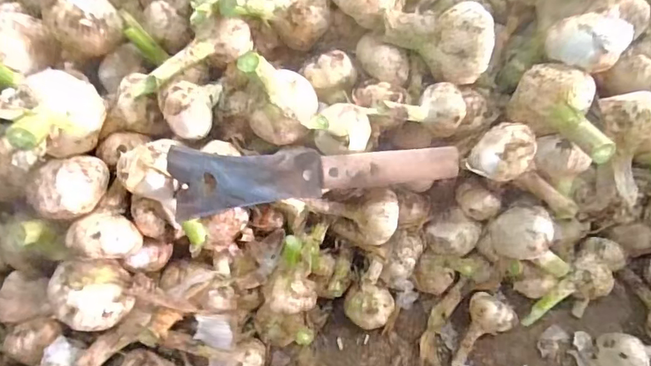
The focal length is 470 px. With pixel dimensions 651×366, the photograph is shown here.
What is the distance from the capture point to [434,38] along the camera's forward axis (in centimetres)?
41.8

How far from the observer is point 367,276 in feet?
1.470

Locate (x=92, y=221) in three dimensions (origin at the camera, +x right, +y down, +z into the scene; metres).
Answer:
(-0.191, 0.032, 0.378)

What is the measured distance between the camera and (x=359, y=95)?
415mm

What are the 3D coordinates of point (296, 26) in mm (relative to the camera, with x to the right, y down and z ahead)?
(-27, -139, 429)

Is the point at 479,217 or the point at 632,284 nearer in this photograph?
the point at 479,217

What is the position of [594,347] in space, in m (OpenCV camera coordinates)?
(0.266, 0.164, 0.472)

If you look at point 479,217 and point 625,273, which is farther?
point 625,273

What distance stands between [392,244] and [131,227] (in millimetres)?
242

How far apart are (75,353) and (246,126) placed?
0.864ft

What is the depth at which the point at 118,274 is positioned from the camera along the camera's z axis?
0.401 meters

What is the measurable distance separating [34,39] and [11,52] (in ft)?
0.098

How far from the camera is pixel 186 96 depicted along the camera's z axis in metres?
0.379

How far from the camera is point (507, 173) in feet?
1.335

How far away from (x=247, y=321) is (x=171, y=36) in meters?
0.283

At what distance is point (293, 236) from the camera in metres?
0.442

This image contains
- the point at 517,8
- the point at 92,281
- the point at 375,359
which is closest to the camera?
the point at 92,281

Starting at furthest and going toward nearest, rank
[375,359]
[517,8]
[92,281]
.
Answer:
[375,359] → [517,8] → [92,281]

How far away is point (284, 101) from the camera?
383 millimetres

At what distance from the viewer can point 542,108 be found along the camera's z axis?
0.416m

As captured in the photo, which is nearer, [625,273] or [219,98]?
[219,98]

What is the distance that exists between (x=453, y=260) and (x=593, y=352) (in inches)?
6.85

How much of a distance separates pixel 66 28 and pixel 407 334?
0.435m
